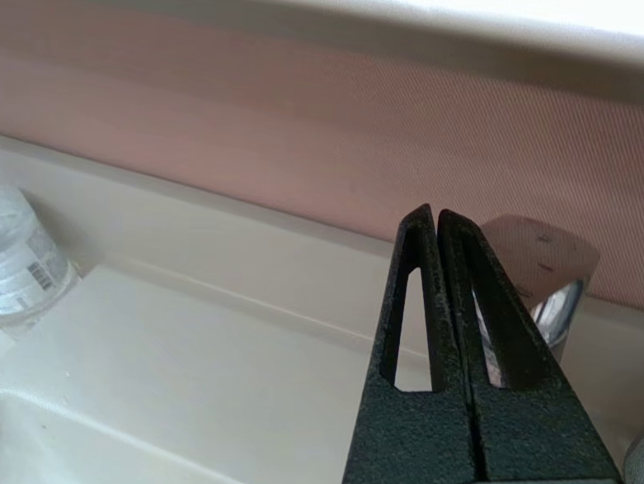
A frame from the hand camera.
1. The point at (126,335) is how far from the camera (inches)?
Around 15.2 in.
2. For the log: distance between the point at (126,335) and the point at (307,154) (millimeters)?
Around 191 mm.
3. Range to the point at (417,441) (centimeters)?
Around 7.3 cm.
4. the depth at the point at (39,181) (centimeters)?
Around 41.4 cm.
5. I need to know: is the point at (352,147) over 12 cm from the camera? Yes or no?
Yes.
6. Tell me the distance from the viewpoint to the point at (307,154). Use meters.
Around 0.293 m.
